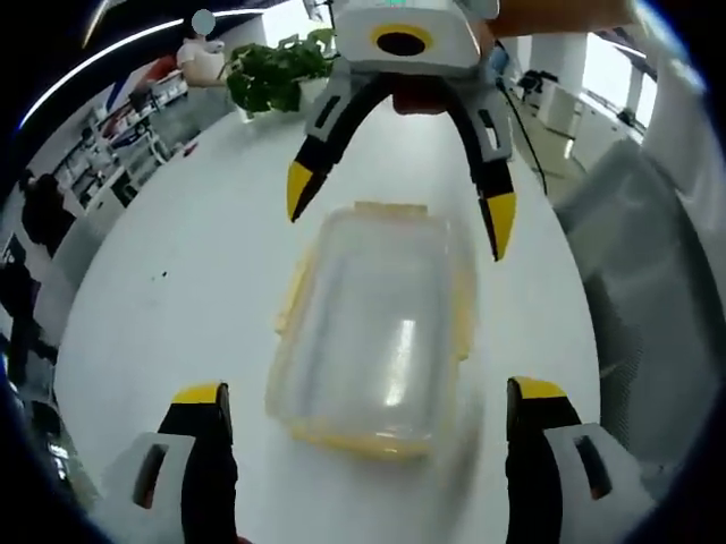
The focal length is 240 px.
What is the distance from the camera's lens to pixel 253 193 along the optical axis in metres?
0.365

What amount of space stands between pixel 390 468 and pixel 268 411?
0.380ft

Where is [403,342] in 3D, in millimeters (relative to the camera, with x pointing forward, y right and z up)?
(204, 30, -61)

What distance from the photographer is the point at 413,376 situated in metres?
0.186

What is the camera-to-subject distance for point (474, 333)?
20.0 cm

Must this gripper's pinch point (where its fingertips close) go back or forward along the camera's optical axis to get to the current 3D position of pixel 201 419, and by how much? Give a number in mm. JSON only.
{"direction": "back", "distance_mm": 65}

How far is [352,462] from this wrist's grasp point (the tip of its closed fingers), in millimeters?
104

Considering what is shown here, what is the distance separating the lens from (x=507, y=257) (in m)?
0.243

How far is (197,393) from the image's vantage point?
0.075 m

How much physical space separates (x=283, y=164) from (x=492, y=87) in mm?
400

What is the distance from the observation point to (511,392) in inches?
3.42

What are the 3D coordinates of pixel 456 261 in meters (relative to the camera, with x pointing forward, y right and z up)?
(0.247, 0.094, 0.013)

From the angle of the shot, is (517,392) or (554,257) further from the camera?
(554,257)

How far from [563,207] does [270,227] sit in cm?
43.9

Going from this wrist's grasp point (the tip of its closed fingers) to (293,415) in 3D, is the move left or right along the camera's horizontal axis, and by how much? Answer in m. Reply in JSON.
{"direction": "left", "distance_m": 0.062}

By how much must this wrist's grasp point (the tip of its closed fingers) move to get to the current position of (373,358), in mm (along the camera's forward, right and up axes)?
(75, 7, -23)

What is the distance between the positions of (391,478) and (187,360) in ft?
0.799

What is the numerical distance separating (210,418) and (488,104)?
0.213 metres

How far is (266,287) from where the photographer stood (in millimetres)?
252

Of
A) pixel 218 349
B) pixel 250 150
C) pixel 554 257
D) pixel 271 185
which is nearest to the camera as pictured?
pixel 218 349

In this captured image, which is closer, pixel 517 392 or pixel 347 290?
pixel 517 392

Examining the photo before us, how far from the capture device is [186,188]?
44.3 centimetres

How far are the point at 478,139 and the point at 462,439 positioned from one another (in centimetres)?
21.8

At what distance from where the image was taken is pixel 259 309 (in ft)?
0.775

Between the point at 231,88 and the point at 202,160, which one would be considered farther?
the point at 202,160

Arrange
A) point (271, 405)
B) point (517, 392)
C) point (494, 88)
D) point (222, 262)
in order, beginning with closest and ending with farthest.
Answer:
1. point (517, 392)
2. point (494, 88)
3. point (271, 405)
4. point (222, 262)

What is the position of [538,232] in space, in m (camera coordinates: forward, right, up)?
(0.259, 0.224, 0.054)
